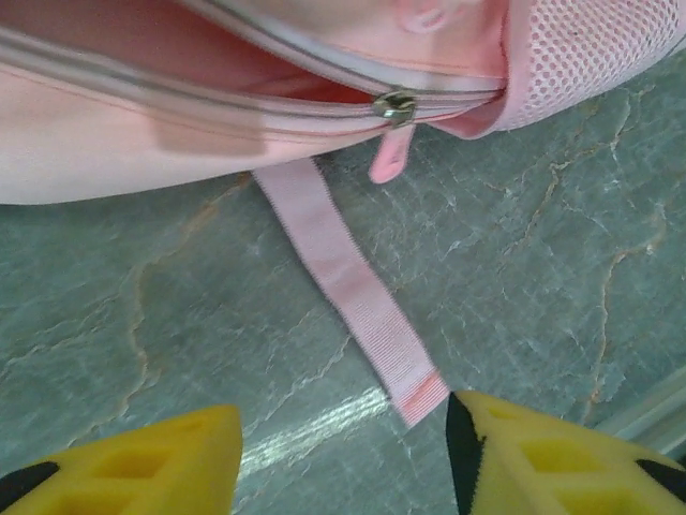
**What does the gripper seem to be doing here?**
It seems to be working with the pink bag, perhaps to open or close its zipper or grab its strap.

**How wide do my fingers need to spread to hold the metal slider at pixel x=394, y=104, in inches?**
0.5

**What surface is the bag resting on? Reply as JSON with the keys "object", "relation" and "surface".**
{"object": "pink bag", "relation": "on", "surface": "green marbled stone surface"}

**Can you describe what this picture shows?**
A partly open pink bag with a zipper, a mesh side pocket and a loose pink strap lies on a green marbled surface, with two yellow gripper fingers at the bottom of the view.

